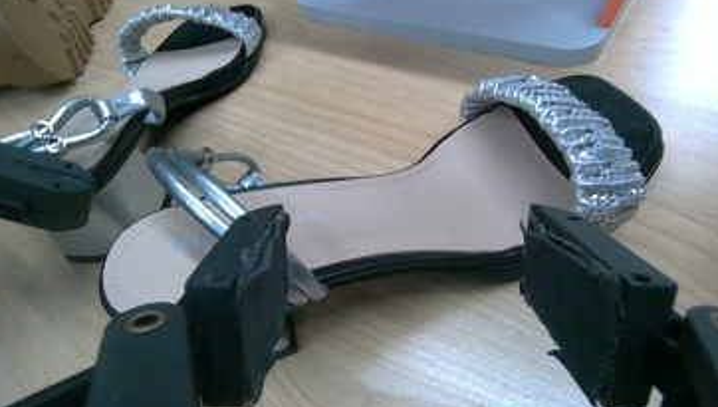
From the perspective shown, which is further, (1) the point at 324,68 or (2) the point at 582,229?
(1) the point at 324,68

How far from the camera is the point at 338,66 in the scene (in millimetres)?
305

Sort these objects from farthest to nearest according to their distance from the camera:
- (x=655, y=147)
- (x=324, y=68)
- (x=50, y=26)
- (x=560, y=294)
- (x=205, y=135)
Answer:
(x=50, y=26)
(x=324, y=68)
(x=205, y=135)
(x=655, y=147)
(x=560, y=294)

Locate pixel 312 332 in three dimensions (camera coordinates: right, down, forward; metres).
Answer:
(-0.019, 0.053, 0.178)

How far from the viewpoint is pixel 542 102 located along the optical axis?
0.17m

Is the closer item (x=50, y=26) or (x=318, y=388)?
(x=318, y=388)

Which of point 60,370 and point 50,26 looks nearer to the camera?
point 60,370

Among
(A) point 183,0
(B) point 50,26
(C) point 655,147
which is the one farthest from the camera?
(A) point 183,0

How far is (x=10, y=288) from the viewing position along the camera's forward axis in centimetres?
22.3

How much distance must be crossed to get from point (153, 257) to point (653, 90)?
0.26 m

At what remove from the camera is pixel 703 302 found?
6.20 inches

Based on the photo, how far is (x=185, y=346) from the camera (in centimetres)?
6.0

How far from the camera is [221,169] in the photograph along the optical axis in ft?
0.83

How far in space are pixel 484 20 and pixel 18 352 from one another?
323 millimetres

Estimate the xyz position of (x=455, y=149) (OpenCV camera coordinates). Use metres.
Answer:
(0.047, -0.026, 0.210)

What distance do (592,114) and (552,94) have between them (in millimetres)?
19

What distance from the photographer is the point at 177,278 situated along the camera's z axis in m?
0.14

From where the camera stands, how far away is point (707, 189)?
189 millimetres

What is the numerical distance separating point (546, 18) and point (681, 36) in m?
0.08

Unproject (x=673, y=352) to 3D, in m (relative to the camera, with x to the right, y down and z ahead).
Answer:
(0.048, 0.023, 0.065)

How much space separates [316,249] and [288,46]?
233 millimetres

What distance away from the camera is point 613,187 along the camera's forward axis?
14.8cm
